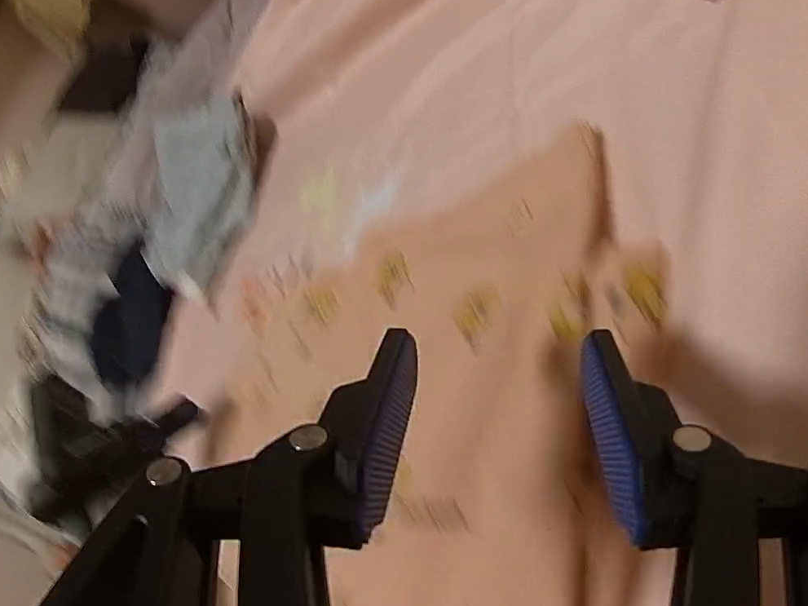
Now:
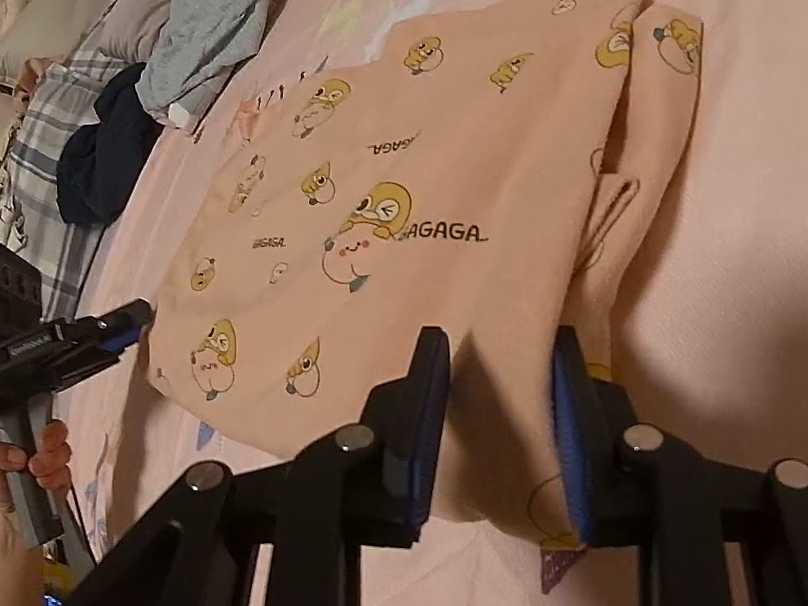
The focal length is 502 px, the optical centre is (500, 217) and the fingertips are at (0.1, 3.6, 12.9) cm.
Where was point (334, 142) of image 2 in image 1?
[331, 372]
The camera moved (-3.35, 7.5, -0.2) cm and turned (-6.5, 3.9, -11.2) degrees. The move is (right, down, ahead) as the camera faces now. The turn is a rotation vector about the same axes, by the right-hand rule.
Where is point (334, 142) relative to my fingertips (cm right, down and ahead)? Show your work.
Match in image 1: (331, 372)
Lens distortion: too large to triangulate
Depth by eye ≈ 26.3 cm
Right of the camera ≈ -9.1 cm
Down from the camera ≈ -4.1 cm
From the fingertips = (right, down, depth) - fingertips = (-9.1, -4.1, 26.3) - (0.1, 3.6, 12.9) = (-9.2, -7.7, 13.4) cm
Between the fingers? no
